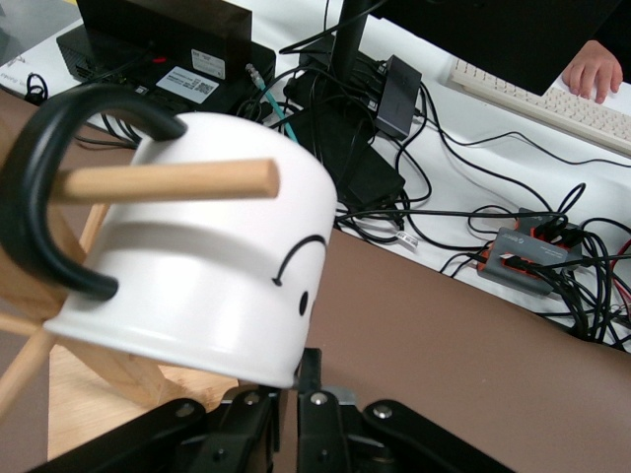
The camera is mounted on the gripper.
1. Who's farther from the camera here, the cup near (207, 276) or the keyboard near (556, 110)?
keyboard
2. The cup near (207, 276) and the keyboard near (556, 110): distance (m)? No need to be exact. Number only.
0.81
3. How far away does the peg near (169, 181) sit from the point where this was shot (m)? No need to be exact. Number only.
0.08
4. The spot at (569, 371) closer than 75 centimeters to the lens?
Yes.
